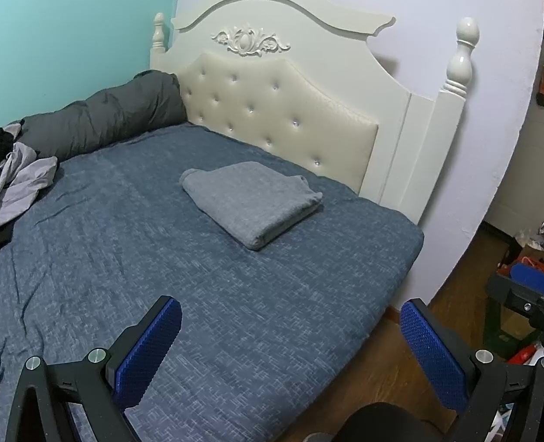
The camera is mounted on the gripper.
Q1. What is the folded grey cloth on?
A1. on the bed

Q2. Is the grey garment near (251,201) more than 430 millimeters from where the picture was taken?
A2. Yes.

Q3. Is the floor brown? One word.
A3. Yes

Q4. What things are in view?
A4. bed, headboard, folded grey cloth, dark grey roll, gripper

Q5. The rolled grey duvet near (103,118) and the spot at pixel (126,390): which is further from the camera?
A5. rolled grey duvet near (103,118)

